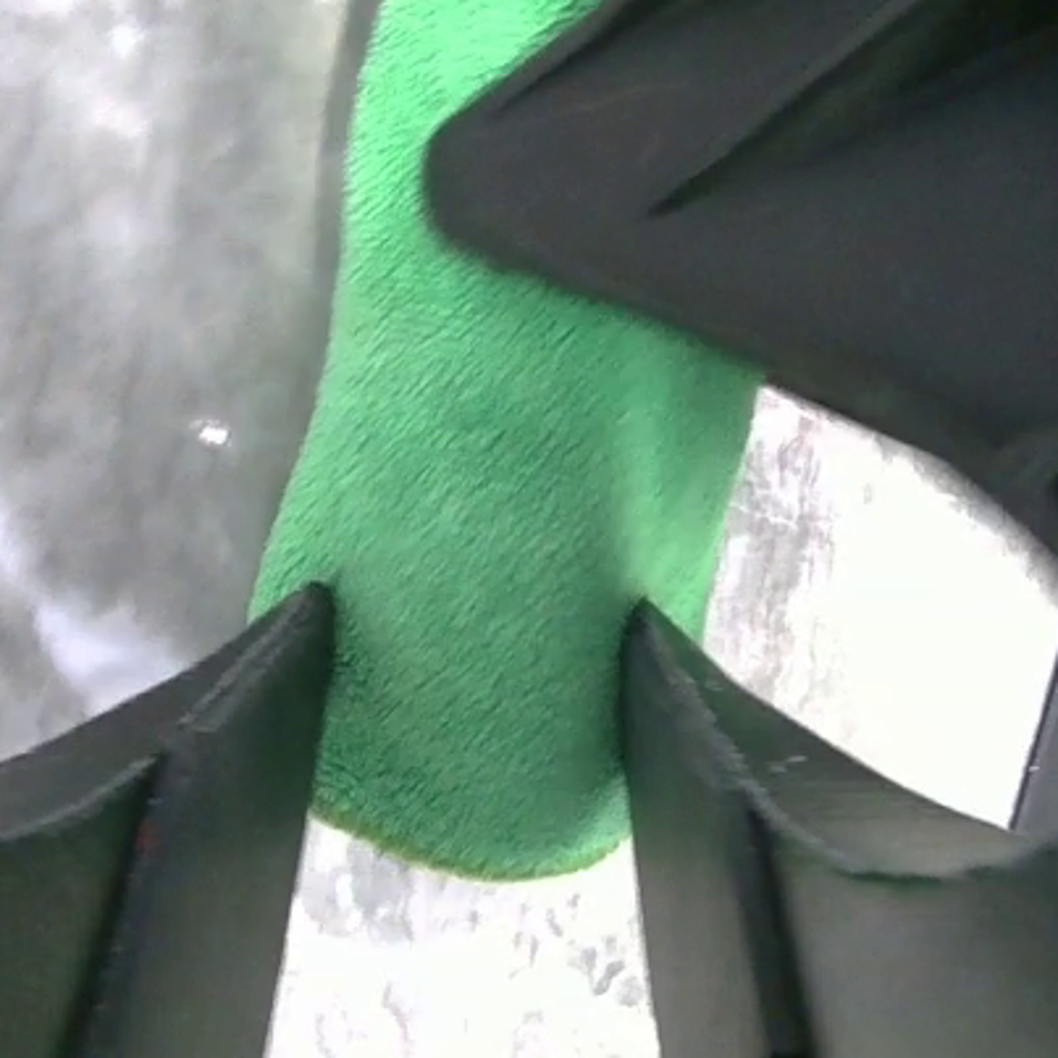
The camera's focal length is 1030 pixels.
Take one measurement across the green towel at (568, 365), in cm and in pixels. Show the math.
Actual span ≈ 6.3 cm
Edges: (333, 318), (750, 403)
Span in the image = √((750 − 333)² + (403 − 318)²) = 426 px
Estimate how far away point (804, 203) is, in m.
0.103
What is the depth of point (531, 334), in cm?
13.5
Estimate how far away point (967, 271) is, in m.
0.093
